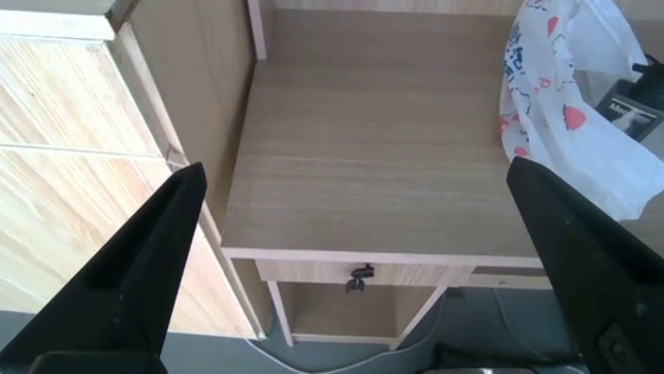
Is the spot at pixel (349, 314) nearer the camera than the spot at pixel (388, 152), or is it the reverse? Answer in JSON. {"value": "spot at pixel (388, 152)"}
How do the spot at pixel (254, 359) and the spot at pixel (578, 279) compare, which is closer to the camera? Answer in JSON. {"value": "spot at pixel (578, 279)"}
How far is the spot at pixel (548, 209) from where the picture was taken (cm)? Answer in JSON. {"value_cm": 10.8}
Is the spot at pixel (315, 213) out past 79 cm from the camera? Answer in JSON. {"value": false}
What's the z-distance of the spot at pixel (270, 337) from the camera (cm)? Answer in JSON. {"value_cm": 103.9}
